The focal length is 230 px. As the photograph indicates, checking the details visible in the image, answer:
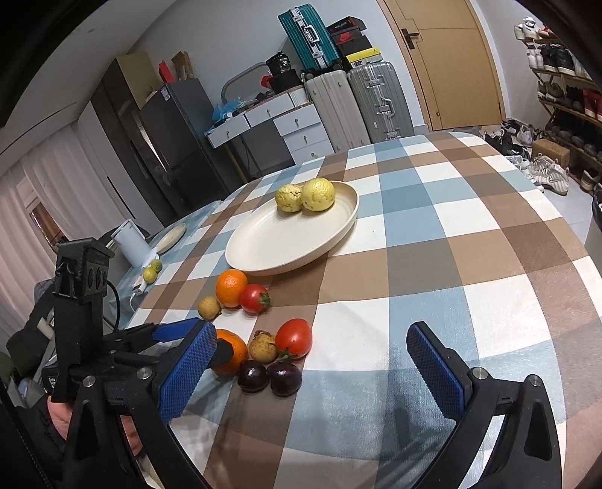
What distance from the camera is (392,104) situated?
1.281 metres

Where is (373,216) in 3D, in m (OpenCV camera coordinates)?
(0.078, -0.055, 0.280)

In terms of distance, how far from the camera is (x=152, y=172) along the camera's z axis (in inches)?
81.88

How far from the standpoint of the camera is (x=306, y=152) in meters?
1.717

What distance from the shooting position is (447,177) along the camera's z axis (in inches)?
11.18

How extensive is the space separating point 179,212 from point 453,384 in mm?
2966

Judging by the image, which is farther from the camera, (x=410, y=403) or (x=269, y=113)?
(x=269, y=113)

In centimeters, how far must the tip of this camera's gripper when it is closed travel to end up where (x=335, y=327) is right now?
6.2

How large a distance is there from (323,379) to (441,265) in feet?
0.458

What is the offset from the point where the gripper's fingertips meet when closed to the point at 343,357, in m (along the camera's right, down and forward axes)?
(0.023, 0.036, 0.033)

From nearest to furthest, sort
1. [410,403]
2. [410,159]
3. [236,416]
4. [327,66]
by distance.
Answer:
[410,403], [236,416], [410,159], [327,66]

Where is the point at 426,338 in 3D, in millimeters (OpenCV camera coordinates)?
(51, 35, 90)

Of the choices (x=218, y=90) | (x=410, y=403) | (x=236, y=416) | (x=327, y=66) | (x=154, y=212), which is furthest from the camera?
(x=154, y=212)

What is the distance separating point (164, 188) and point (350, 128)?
7.015 feet

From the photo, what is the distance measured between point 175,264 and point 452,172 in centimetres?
55.7

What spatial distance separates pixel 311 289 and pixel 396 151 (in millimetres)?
365

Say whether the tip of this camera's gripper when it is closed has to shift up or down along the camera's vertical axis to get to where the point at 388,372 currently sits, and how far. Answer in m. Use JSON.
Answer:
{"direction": "down", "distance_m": 0.040}

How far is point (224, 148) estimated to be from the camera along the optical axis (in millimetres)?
1921

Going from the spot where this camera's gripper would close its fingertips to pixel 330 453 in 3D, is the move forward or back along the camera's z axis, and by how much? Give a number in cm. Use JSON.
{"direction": "back", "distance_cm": 2.0}

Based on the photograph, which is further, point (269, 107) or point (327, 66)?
point (269, 107)

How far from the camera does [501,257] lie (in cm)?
15.8

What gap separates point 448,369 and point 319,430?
0.340 feet

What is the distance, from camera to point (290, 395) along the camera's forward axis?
153 mm

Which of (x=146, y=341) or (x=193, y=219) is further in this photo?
(x=193, y=219)

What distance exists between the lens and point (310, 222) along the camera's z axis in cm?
32.3

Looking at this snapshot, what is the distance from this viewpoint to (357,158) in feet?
1.524

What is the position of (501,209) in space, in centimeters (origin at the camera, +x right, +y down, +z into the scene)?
(21.9, -5.9, 19.5)
